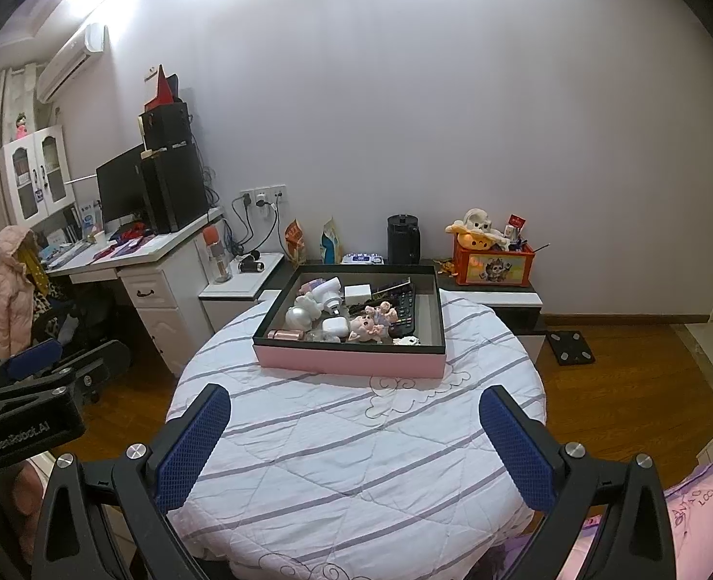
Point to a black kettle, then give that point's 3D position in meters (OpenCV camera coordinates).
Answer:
(403, 239), at (0.197, -0.212, 1.227)

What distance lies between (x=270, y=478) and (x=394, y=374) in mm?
222

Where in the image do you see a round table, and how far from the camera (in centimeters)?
(359, 456), 30.9 centimeters

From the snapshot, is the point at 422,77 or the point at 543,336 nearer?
the point at 422,77

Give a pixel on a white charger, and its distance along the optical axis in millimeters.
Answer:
(357, 292), 566 millimeters

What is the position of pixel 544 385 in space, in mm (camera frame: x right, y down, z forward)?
(892, 438, 1156)

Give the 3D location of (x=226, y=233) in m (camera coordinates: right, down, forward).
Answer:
(-0.679, -0.304, 1.445)

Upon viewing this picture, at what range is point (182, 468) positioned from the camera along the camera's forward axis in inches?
2.64

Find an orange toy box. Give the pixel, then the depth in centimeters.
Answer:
[494,263], 111.9 centimeters

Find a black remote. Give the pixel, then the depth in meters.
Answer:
(403, 312), 0.514 meters

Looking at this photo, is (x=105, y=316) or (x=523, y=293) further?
(x=105, y=316)

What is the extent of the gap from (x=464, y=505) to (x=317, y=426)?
20.7 cm

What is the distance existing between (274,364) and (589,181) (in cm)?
154.7

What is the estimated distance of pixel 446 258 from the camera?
1.397m

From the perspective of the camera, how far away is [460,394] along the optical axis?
0.373 metres

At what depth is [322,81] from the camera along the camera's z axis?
1.044 meters

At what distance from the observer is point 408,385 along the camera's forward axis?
400mm

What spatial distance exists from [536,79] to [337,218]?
116.9 centimetres

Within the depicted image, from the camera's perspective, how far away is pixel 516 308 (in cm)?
106.5

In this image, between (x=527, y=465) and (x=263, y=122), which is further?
(x=263, y=122)

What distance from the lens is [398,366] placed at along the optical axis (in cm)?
40.3

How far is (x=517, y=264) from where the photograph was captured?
1103 mm
